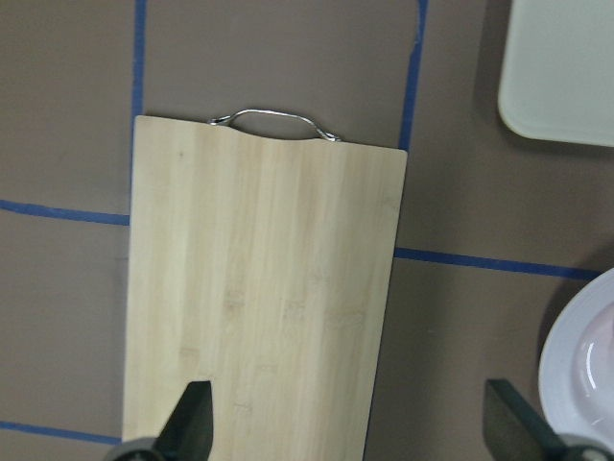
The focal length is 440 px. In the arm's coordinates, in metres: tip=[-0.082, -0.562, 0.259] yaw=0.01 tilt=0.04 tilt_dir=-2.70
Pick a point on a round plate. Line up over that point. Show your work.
Round plate: at (577, 364)
Spot straight below the gripper: (333, 258)
Offset right in the picture ≈ 0.225 m
Offset up in the picture ≈ -0.104 m
Picture right, in the arm's axes = (cos(yaw), sin(yaw)) = (cos(0.01), sin(0.01)) = (1.000, 0.010)
Picture up, in the arm's axes = (-sin(yaw), cos(yaw)) = (-0.010, 1.000)
Move = offset right × picture right + offset up × picture up = 0.225 × (1.000, 0.010) + (-0.104) × (-0.010, 1.000) = (0.226, -0.102) m
New position = tip + move = (-0.082, -0.562) + (0.226, -0.102) = (0.144, -0.664) m
Length of the move = √(0.226² + (-0.102)²) = 0.248 m
Lined up before the move (within 0.02 m)? 0.248 ≥ 0.02, so no
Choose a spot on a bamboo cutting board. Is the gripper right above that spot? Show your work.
Bamboo cutting board: at (263, 237)
Spot straight below the gripper: (333, 258)
Offset right in the picture ≈ -0.066 m
Offset up in the picture ≈ 0.022 m
Picture right, in the arm's axes = (cos(yaw), sin(yaw)) = (cos(0.01), sin(0.01)) = (1.000, 0.010)
Picture up, in the arm's axes = (-sin(yaw), cos(yaw)) = (-0.010, 1.000)
Move = offset right × picture right + offset up × picture up = -0.066 × (1.000, 0.010) + 0.022 × (-0.010, 1.000) = (-0.066, 0.021) m
New position = tip + move = (-0.082, -0.562) + (-0.066, 0.021) = (-0.148, -0.541) m
Length of the move = √((-0.066)² + 0.021²) = 0.069 m
Lined up (within 0.02 m)? 0.069 ≥ 0.02, so no
